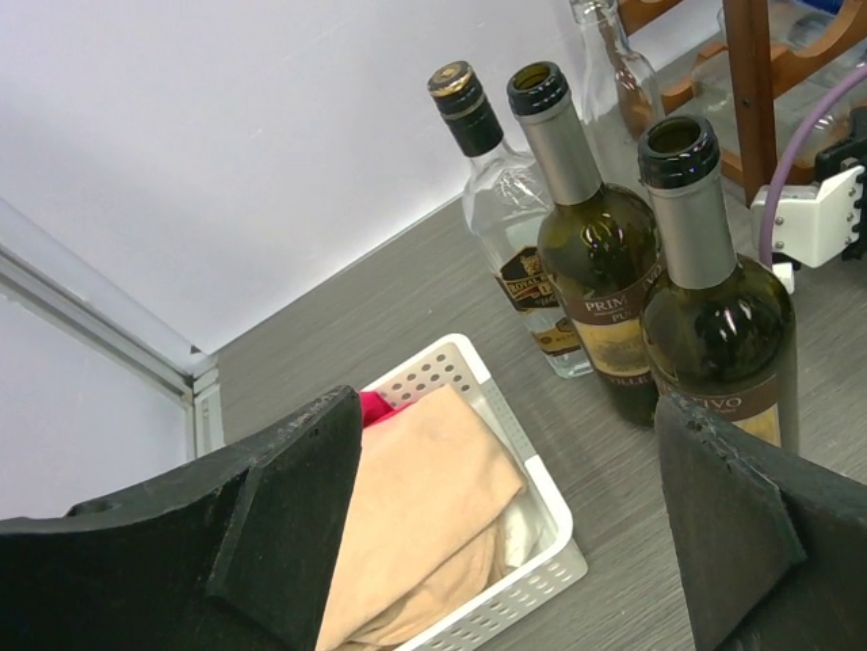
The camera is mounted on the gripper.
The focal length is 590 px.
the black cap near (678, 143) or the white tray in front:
black cap
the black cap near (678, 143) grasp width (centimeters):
2.7
